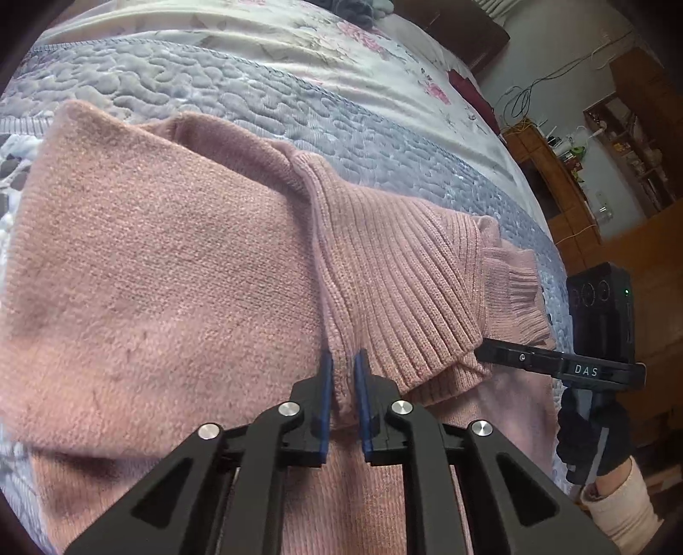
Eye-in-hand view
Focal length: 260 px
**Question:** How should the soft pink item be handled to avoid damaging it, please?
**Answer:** Please grip a fold of it gently and avoid tugging, so that the knit doesn't stretch or snag.

**Question:** Pick the nearer of the pink sweater located at (161, 273) and the spot located at (401, 273). Reply in plain English.
**Answer:** Looks like the pink sweater.

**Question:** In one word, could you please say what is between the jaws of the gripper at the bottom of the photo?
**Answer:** Sweater

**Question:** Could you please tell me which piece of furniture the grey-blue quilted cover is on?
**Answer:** On a bed.

**Question:** Which sits closer to the camera, the spot at (370, 500) or the spot at (137, 346), in this frame? Reply in plain English.
**Answer:** The spot at (137, 346) is nearer the lens.

**Question:** Could you check which is nearer to the camera, the spot at (271, 472) or the spot at (532, 445)? Reply in plain English.
**Answer:** Looks like the spot at (271, 472).

